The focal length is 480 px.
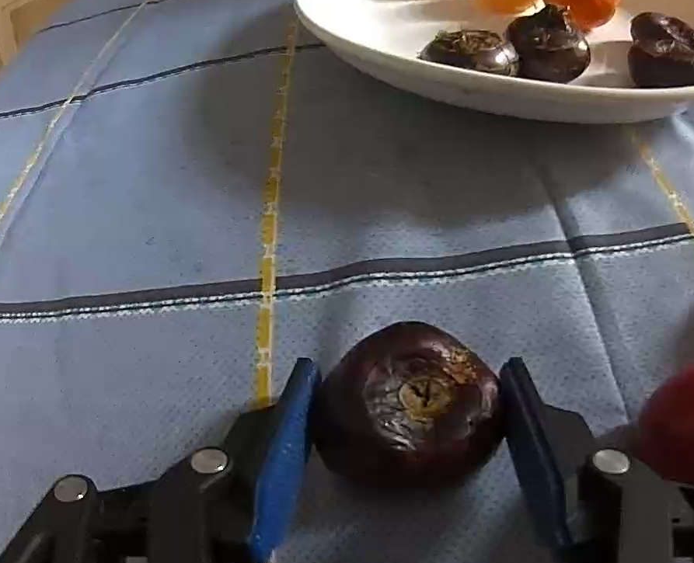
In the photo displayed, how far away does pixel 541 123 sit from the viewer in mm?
189

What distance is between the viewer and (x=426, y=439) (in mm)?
99

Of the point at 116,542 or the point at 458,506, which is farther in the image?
the point at 458,506

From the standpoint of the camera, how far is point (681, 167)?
6.45 inches

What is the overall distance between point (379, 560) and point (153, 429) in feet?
0.25

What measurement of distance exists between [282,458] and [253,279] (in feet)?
0.27

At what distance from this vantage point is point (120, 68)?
0.28 meters

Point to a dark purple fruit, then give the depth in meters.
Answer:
[408, 415], 0.102 meters

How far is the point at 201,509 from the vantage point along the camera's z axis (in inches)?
2.71

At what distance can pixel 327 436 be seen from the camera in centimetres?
10.7

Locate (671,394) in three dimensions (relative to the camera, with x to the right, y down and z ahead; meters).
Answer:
(0.073, 0.028, 0.089)

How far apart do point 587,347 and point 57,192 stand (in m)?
0.24

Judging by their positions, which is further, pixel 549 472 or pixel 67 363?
pixel 67 363

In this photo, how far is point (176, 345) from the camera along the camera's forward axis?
0.15 m

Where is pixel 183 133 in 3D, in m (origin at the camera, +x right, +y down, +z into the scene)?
(-0.083, -0.071, 0.220)

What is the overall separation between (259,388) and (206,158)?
11.6cm

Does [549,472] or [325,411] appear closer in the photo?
[549,472]

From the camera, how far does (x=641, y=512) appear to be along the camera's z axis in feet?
0.19
